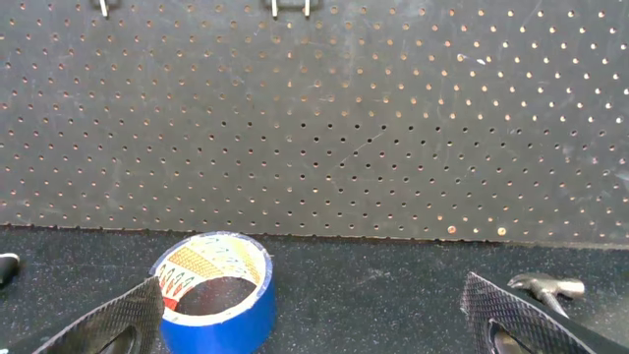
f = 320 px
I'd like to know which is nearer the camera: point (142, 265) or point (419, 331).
point (419, 331)
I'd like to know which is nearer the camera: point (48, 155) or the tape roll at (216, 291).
the tape roll at (216, 291)
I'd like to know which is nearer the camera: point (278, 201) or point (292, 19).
point (292, 19)
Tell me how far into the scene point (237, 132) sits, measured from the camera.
The camera is 31.0 cm from point (237, 132).
